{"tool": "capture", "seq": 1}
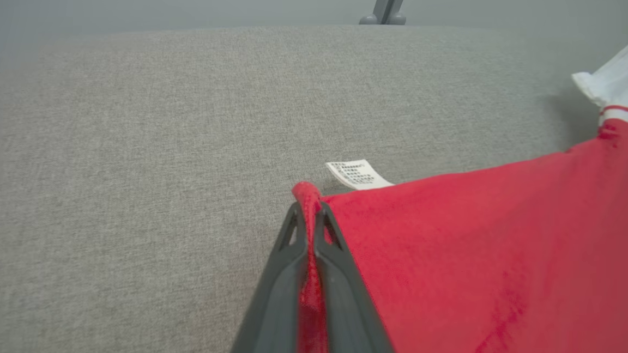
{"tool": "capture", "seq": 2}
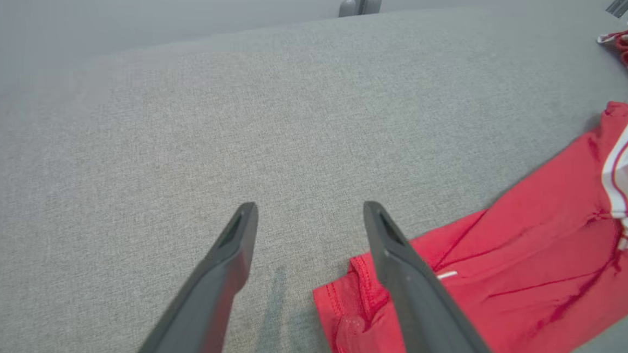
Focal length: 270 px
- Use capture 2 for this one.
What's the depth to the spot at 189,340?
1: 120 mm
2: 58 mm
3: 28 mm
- 2
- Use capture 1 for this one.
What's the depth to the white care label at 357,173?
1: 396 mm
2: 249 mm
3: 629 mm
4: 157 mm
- 4
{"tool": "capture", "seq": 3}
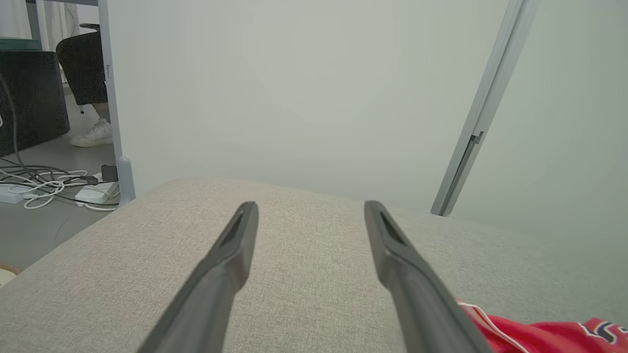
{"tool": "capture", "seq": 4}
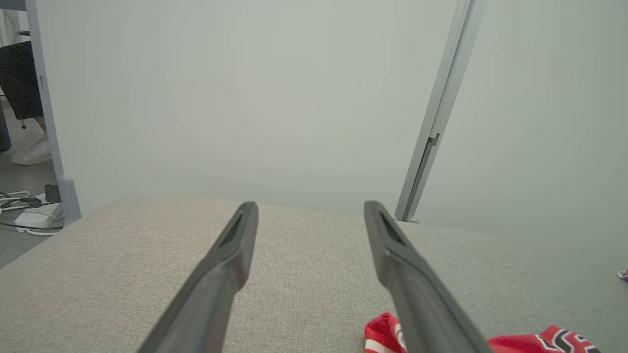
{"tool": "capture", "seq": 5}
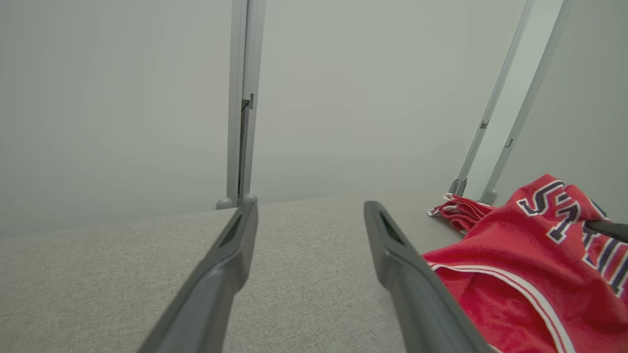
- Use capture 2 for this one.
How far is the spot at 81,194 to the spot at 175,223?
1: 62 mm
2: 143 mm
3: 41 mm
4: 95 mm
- 4
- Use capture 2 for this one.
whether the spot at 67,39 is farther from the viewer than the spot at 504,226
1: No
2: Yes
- 2
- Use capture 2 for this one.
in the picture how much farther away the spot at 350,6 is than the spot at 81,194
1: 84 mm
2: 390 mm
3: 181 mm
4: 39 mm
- 2
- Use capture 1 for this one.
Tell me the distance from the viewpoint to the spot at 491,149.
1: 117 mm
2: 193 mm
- 2
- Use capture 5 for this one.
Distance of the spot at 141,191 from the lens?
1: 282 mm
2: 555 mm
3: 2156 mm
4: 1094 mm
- 2
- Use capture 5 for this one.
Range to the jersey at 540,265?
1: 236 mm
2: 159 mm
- 1
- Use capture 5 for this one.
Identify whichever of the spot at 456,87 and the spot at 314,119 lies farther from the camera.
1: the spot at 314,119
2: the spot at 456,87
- 2
